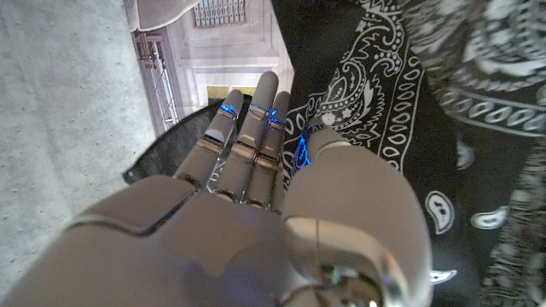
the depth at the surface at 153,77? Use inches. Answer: Approx. 20.0 in.
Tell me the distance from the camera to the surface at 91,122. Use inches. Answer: Approx. 20.5 in.
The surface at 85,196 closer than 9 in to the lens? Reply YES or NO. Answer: NO.
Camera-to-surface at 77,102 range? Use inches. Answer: Approx. 19.1 in.
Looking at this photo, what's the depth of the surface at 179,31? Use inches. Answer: Approx. 18.0 in.
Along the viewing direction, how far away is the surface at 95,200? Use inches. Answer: Approx. 22.2 in.
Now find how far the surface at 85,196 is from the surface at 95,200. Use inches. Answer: Approx. 1.3 in.
